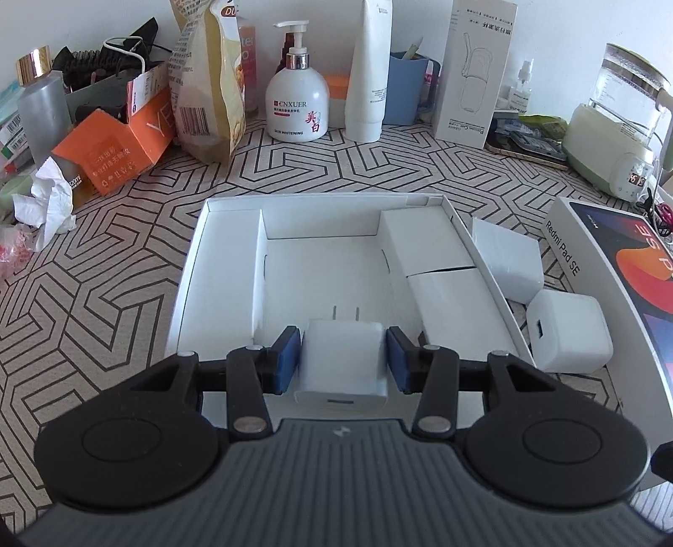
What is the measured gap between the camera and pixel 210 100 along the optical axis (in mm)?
235

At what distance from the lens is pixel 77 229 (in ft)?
0.730

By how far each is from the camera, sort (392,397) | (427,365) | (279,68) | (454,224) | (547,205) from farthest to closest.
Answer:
(279,68) → (547,205) → (454,224) → (392,397) → (427,365)

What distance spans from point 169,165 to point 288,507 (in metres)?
0.346

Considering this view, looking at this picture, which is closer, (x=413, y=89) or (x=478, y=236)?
(x=478, y=236)

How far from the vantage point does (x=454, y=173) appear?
1.053 ft

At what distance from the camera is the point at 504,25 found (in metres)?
0.254

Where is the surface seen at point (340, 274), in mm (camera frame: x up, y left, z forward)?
(-9, 0, 206)

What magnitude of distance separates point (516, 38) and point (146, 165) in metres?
0.555

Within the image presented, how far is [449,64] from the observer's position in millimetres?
316

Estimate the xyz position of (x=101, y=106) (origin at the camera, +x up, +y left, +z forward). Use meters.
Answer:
(0.144, 0.224, 0.203)

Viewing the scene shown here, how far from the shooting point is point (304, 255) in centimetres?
21.5

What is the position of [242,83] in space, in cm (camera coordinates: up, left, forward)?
(17.7, 9.8, 26.9)

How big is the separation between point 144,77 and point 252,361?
284 mm

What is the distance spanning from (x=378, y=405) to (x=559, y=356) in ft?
0.366

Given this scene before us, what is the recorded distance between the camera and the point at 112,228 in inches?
8.92

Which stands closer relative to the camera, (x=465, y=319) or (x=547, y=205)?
(x=465, y=319)

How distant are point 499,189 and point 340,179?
0.177 metres

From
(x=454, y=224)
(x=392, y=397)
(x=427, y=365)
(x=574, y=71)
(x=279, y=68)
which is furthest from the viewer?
(x=574, y=71)

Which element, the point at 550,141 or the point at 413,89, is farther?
the point at 550,141

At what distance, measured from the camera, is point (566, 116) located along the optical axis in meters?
0.446

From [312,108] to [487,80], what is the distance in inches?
8.65

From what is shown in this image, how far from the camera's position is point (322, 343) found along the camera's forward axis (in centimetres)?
14.5
